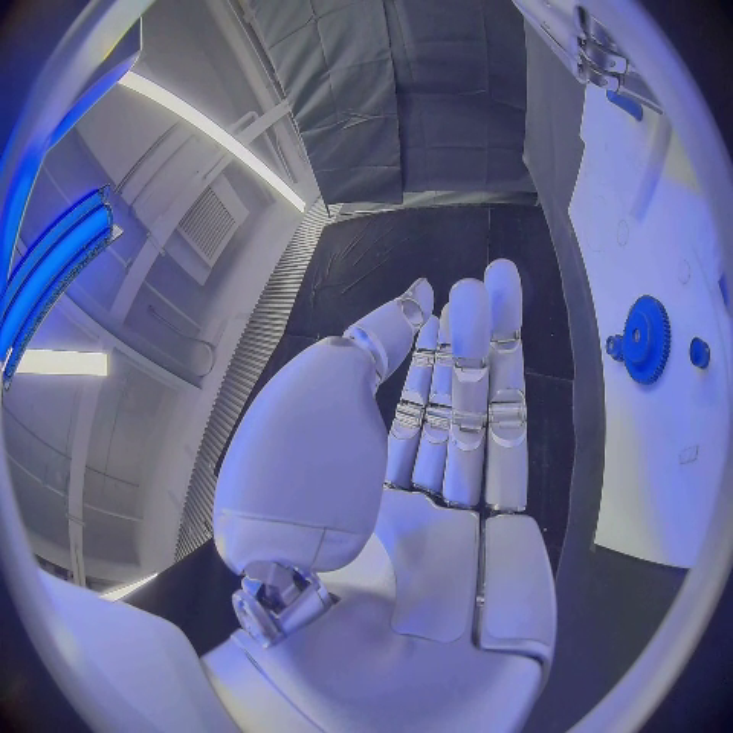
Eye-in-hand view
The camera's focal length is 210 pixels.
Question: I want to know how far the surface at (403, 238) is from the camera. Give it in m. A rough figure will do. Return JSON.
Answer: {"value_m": 1.04}

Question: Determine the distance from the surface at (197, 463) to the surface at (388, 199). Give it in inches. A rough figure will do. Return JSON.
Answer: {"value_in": 75}

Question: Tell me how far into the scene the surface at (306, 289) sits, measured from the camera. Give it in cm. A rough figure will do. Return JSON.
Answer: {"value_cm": 120}

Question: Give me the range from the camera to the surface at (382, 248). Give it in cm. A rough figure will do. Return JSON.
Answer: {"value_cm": 108}

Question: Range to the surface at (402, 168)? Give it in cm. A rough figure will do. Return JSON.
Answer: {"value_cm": 101}

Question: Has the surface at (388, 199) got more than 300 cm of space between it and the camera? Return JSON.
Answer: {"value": false}

